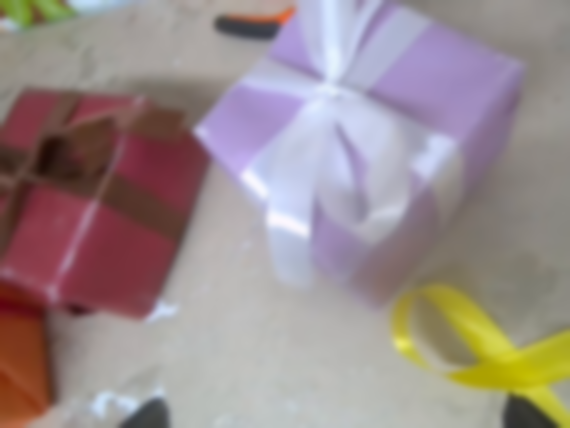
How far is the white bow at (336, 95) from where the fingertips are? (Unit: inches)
Roughly 5.3in
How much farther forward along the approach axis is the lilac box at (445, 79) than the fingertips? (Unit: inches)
Roughly 4.5in
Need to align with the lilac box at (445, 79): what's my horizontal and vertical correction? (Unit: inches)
Right: 2.0in and up: 2.9in
